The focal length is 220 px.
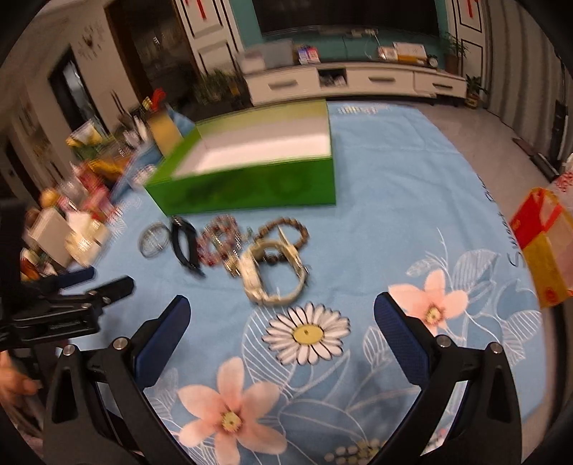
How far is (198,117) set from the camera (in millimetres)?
1639

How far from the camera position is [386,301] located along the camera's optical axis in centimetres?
9.5

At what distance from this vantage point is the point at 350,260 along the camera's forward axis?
221 millimetres

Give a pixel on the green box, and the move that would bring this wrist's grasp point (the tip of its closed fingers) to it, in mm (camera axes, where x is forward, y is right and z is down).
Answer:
(251, 179), offset (127, -39, -100)

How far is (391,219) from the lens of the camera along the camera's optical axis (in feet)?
0.793

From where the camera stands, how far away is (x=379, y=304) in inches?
4.05

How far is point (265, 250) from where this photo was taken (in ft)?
0.823

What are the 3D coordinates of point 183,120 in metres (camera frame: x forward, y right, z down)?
(0.544, -0.295, -0.331)

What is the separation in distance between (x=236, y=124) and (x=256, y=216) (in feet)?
0.763

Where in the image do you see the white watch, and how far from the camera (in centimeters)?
(272, 275), 22.9 centimeters

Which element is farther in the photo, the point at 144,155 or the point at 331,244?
the point at 144,155

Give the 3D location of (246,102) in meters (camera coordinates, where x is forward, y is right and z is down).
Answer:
(1.812, -0.349, -1.231)

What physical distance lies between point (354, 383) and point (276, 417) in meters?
0.071

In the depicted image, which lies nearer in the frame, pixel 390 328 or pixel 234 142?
pixel 390 328

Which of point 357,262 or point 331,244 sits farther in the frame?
point 331,244

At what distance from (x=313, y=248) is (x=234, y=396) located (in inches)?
6.85

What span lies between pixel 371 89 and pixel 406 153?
1.662 metres

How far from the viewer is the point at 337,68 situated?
144.1 cm

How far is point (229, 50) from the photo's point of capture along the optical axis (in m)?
1.508
